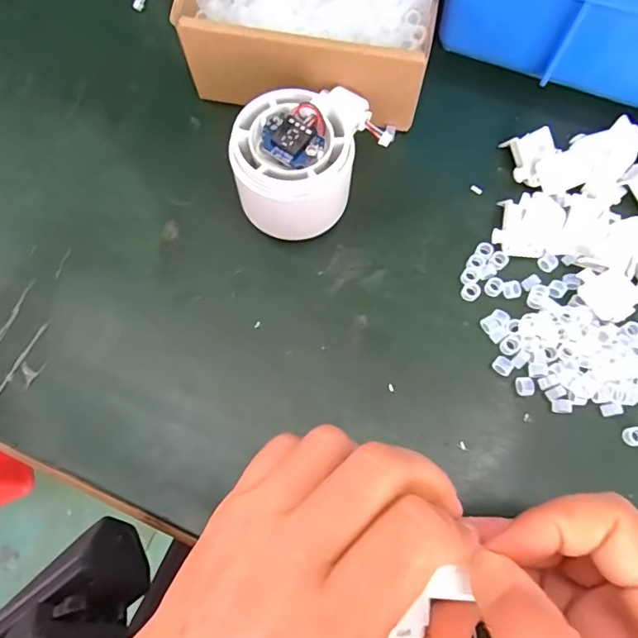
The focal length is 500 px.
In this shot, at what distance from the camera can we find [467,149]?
29.3cm

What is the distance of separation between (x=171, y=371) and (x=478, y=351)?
151 millimetres

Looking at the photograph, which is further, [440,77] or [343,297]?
[440,77]

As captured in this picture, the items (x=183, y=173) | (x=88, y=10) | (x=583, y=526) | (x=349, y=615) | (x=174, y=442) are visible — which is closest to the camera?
(x=349, y=615)

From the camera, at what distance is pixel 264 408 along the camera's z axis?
0.241 metres

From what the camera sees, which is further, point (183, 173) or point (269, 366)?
point (183, 173)

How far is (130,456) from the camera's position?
0.751 ft

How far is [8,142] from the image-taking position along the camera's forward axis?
283 mm

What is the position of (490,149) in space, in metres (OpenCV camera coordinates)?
(0.100, -0.098, 0.292)

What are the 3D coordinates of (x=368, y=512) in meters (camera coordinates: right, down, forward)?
(0.015, 0.058, 0.149)

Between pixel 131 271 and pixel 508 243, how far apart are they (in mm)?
196

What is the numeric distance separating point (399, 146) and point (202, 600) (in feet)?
0.804

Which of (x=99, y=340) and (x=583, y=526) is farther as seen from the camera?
(x=99, y=340)

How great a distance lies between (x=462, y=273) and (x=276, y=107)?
125 mm

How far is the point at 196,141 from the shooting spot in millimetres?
297

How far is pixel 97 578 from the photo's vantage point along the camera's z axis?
0.634ft

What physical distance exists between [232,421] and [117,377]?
0.060m

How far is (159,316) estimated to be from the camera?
251mm

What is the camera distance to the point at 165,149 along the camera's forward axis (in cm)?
29.5

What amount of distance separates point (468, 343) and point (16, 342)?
22.5 centimetres

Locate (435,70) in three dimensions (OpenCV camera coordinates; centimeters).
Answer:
(7.3, -15.6, 31.6)

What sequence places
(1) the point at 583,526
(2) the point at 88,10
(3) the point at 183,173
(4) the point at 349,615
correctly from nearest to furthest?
(4) the point at 349,615
(1) the point at 583,526
(3) the point at 183,173
(2) the point at 88,10

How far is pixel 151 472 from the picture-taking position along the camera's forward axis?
0.740 ft
